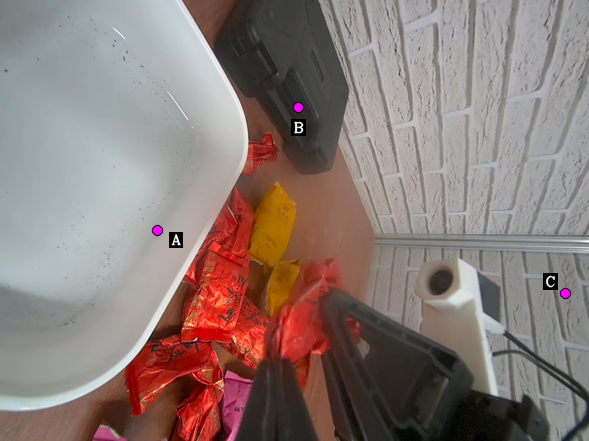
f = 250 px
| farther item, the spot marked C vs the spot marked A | spot marked C |
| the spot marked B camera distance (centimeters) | 35.6 |
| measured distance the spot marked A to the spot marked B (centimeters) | 24.7 |
